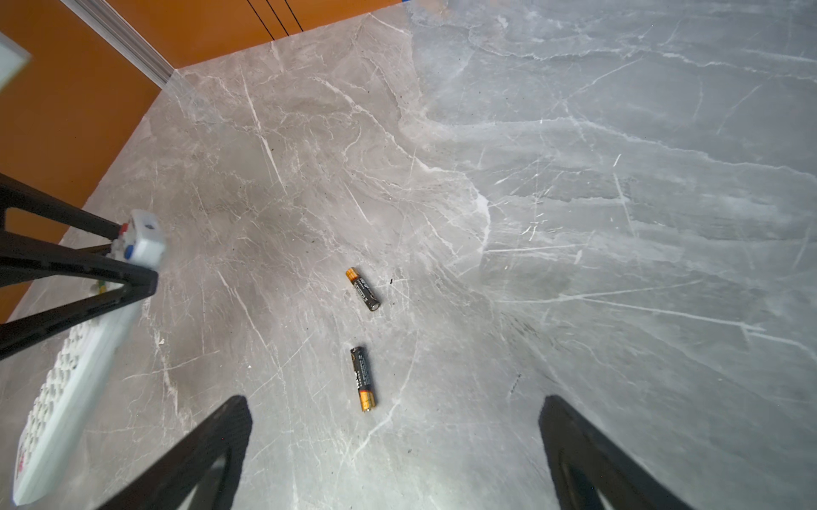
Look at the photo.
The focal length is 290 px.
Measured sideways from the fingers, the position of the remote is 19.6 cm left.
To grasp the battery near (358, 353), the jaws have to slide left.
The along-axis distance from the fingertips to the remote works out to 5.9 cm.
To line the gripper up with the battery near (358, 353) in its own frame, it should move 2.9 cm left and 8.3 cm down.
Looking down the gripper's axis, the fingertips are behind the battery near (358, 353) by 10.4 cm.
